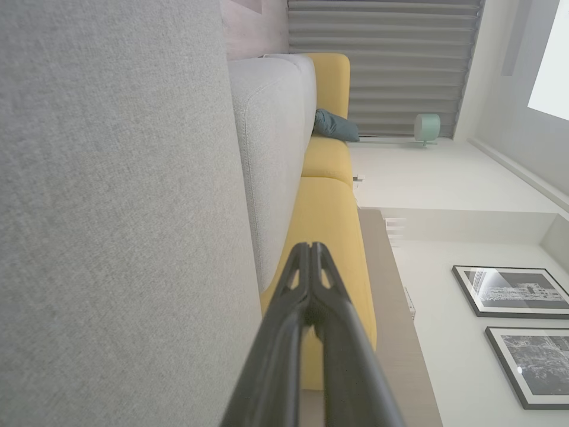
Between the surface at (307,268) and the surface at (411,55), the greater distance from the camera belongs to the surface at (411,55).
The distance from the camera to the surface at (540,294) is 156 centimetres.
Out of the surface at (521,234) and the surface at (37,309), closest to the camera is the surface at (37,309).
The surface at (329,154) lies at roughly 210 centimetres from the camera.
The surface at (411,55) and the surface at (521,234) sit about 230 centimetres from each other.
The surface at (528,161) sits 249 centimetres from the camera.
Taking depth into account, the surface at (37,309) and the surface at (540,294) are 222 centimetres apart.
